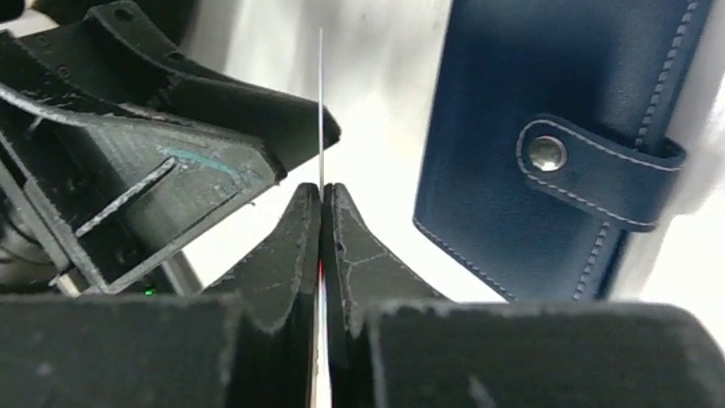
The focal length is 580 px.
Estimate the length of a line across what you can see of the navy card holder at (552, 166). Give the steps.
Physical size ≈ 7.6 cm
Opposite edges: (434, 104), (683, 149)
Size in the image = √((683 - 434)² + (149 - 104)²) = 253 px
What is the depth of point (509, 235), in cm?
17.8
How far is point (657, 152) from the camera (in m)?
0.144
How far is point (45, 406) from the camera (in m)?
0.031
